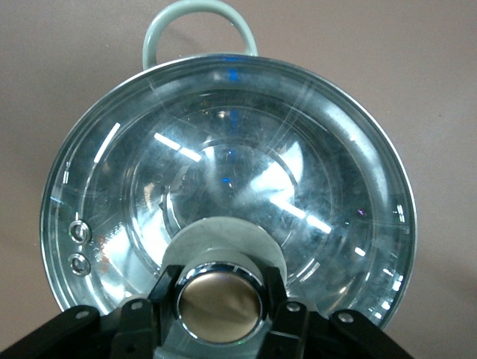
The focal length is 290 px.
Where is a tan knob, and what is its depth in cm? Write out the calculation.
Pixel: (221, 301)
Edge pixels: (177, 310), (260, 305)
Size in the image = √((260 − 177)² + (310 − 305)²) = 83 px
True size ≈ 3.9 cm
Distance = focal length × true size / size in the image = 290 × 3.9 / 83 = 13.6 cm
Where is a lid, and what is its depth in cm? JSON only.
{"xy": [224, 173], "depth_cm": 22.1}
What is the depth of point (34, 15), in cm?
27.7
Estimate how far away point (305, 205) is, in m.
0.221
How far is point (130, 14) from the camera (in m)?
0.277
